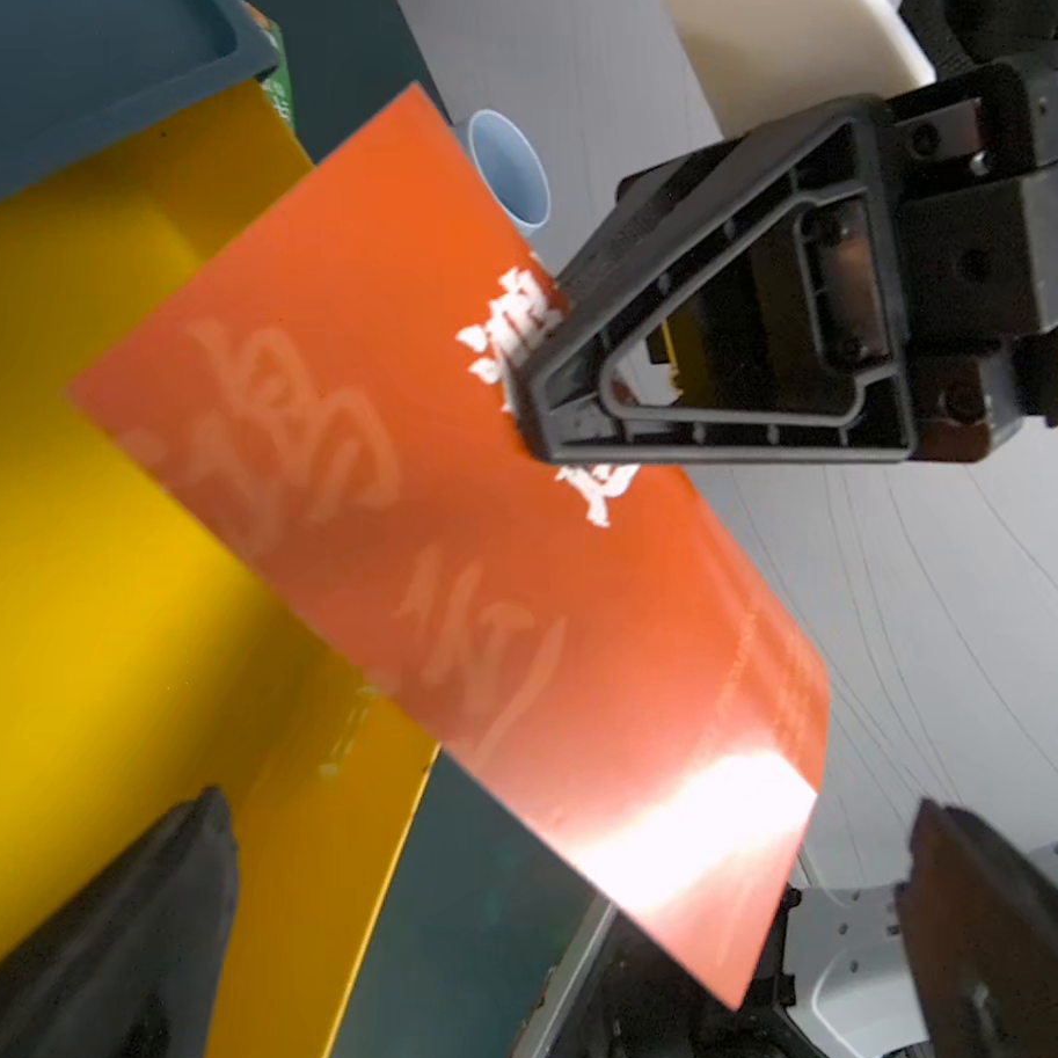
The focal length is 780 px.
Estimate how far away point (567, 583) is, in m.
0.123
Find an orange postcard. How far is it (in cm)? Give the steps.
Location: (557, 610)
Edges: (240, 237), (793, 863)
Size in the image = sqrt((793 - 240)**2 + (863 - 237)**2) = 835 px
Actual size ~ 13.5 cm
Distance = focal length * actual size / size in the image = 780 * 13.5 / 835 = 12.6 cm
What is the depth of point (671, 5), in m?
0.142
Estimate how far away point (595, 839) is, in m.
0.120
